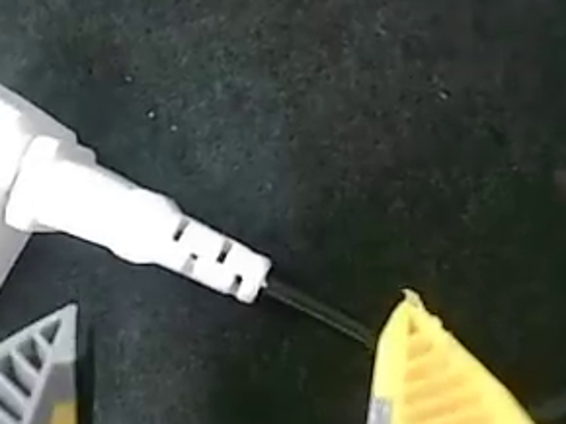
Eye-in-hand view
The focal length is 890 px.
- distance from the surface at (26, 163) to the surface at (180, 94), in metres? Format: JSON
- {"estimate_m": 0.032}
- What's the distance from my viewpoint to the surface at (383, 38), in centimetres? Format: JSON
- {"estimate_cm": 14.1}
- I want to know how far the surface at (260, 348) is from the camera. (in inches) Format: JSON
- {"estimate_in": 5.5}
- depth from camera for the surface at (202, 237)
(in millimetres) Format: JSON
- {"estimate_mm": 131}
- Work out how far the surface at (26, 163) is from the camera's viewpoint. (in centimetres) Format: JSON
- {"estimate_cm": 12.4}
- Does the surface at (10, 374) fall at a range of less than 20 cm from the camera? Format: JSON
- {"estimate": true}
